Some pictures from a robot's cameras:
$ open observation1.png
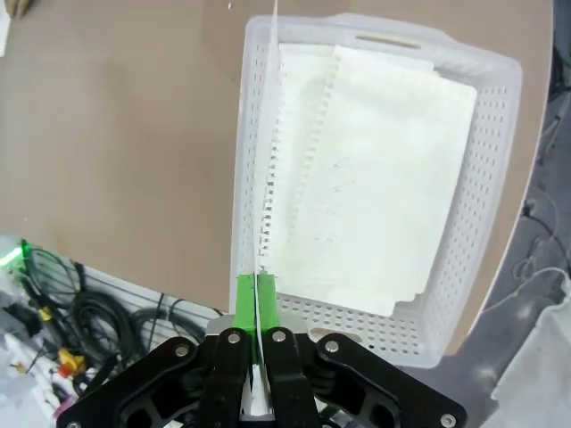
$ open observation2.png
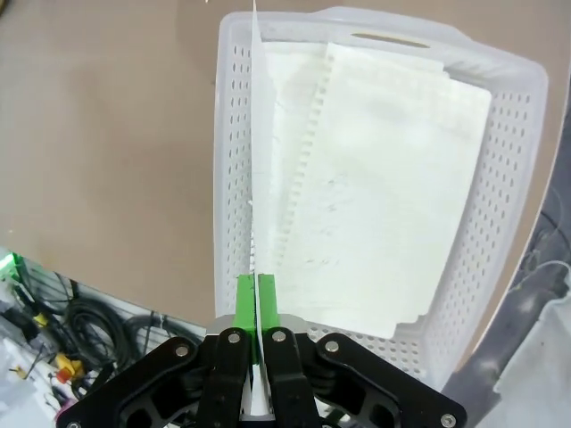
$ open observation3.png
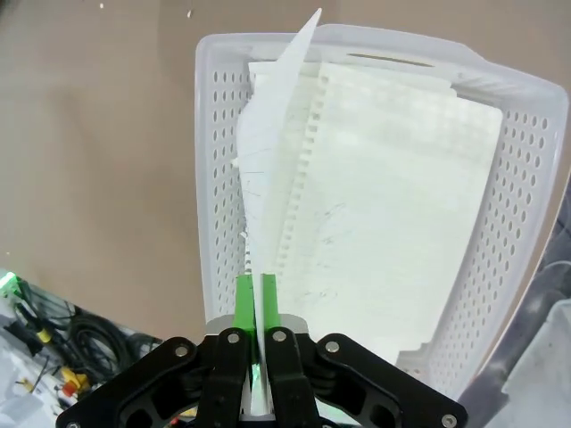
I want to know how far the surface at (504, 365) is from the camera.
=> 1267 mm
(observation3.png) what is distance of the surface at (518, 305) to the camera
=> 255 mm
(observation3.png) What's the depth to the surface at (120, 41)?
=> 234 mm
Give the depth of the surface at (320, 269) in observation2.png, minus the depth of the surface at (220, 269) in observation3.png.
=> 69 mm
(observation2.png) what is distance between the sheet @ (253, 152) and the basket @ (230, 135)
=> 31 mm
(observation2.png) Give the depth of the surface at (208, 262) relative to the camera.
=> 333 mm
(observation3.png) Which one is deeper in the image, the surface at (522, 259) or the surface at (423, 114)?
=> the surface at (423, 114)
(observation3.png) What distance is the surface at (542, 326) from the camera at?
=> 1115 mm
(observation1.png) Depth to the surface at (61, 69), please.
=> 329 mm
